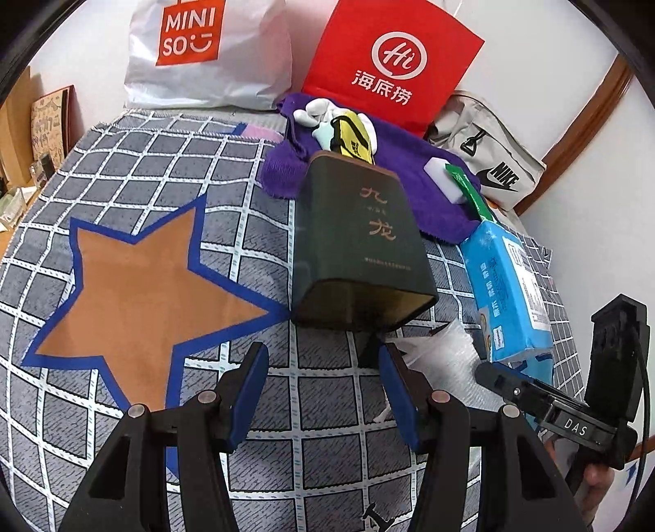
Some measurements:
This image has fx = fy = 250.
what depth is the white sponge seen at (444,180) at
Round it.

34 cm

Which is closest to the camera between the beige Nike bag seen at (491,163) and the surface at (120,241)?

the surface at (120,241)

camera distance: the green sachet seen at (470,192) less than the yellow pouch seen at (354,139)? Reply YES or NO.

NO

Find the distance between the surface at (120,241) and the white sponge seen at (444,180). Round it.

42 cm

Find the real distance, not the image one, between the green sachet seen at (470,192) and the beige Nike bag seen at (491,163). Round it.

16 cm

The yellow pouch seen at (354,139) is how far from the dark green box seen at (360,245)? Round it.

18 cm

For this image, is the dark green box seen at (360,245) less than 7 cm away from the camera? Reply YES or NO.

NO

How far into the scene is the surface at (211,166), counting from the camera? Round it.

21 cm

